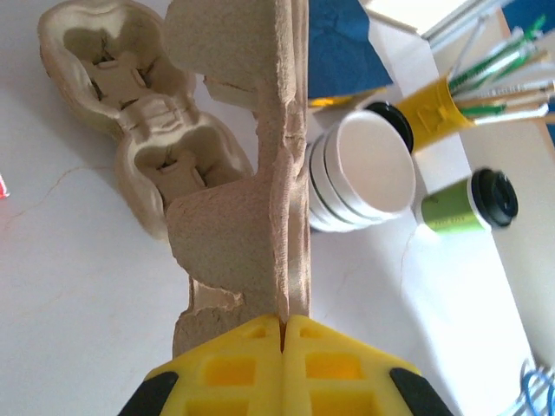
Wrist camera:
Seen from the camera, the green cup lies at a depth of 45 cm.
For the green cup, the width is 7 cm.
